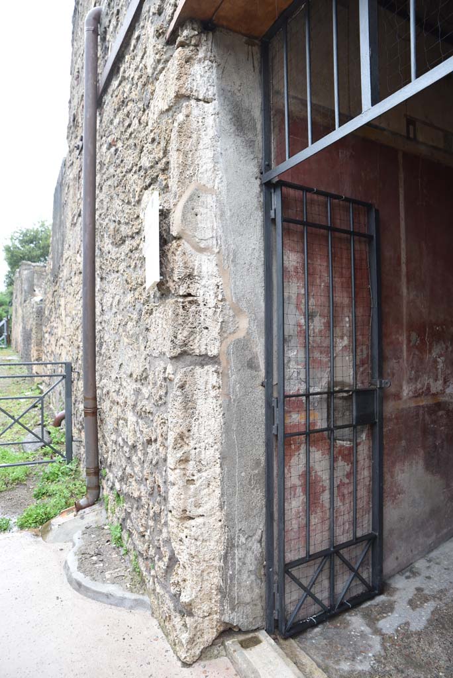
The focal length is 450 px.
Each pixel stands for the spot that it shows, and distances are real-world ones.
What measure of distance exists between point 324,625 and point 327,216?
216 cm

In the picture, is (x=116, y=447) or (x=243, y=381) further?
(x=116, y=447)

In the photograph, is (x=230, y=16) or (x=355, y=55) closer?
(x=230, y=16)

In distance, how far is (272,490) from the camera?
2189mm

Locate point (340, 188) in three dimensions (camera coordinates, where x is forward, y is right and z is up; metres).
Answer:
(2.59, 0.65, 0.86)

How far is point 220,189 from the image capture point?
83.0 inches

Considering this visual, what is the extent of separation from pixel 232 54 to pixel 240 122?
0.33m

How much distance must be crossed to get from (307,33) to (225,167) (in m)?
0.63

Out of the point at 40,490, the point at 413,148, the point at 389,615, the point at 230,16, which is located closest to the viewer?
the point at 230,16

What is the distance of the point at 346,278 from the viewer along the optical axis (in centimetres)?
257

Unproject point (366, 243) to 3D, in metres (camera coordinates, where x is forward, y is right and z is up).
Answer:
(2.71, 0.84, 0.57)

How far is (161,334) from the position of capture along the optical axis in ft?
7.39

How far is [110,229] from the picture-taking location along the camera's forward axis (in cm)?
329

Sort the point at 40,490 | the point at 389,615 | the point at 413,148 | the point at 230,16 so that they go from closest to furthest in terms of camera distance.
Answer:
the point at 230,16
the point at 389,615
the point at 413,148
the point at 40,490

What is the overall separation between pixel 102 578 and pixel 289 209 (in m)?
2.34

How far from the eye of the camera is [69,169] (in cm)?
503

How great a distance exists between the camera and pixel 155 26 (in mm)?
2314

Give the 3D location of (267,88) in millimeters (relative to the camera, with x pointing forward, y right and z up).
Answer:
(2248, 202, 1245)

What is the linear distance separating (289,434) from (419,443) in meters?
1.38

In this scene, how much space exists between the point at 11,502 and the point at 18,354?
1167 cm

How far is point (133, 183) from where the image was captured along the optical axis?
2768mm

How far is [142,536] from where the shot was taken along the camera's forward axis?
2.62m

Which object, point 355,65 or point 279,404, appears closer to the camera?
point 279,404
